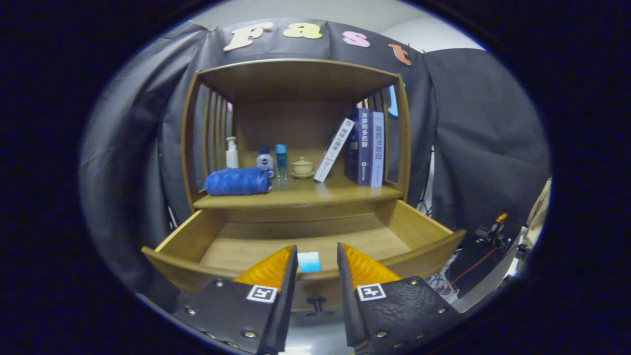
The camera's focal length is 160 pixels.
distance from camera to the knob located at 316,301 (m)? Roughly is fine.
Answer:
0.16
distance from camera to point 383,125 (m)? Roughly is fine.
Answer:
0.41
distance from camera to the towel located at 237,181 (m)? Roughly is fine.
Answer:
0.36
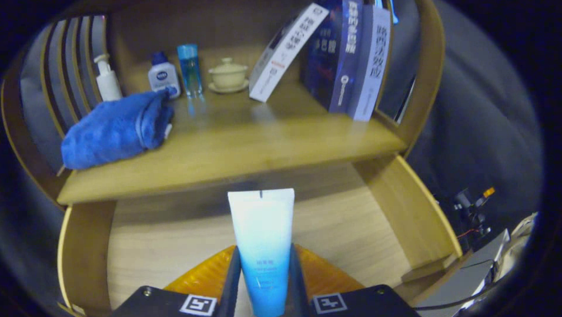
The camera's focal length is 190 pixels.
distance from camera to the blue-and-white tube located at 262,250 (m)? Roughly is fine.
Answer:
0.11
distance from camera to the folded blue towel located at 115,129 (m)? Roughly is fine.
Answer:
0.17
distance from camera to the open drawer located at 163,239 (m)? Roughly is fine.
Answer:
0.23
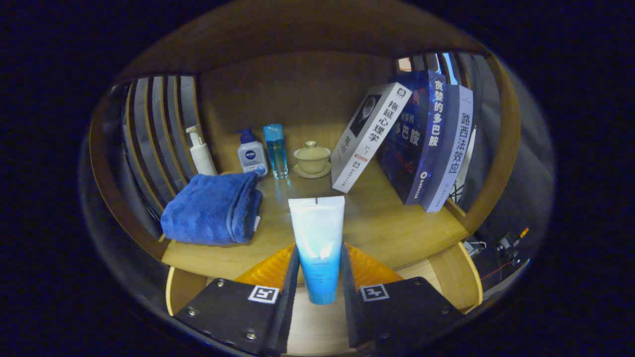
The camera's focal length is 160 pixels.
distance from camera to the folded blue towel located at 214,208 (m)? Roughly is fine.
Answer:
0.19
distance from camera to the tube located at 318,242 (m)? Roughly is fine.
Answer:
0.12
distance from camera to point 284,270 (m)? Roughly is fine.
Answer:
0.09
